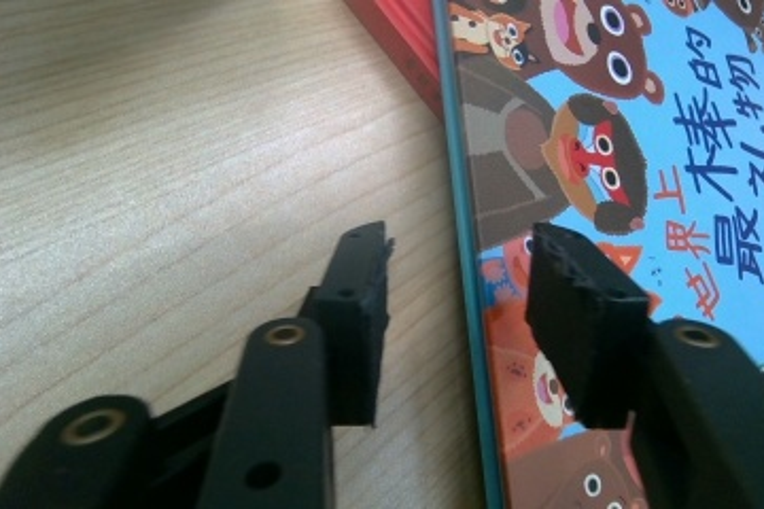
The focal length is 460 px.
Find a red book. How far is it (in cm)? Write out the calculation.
Pixel: (397, 47)
Opposite edges: (390, 60), (433, 26)
Apparent size = √((433 − 390)² + (60 − 26)²) = 55 px
Actual size ≈ 1.6 cm
Depth = focal length × actual size / apparent size = 460 × 1.6 / 55 = 13.4 cm
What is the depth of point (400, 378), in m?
0.117
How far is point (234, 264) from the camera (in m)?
0.106
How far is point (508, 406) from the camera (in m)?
0.103
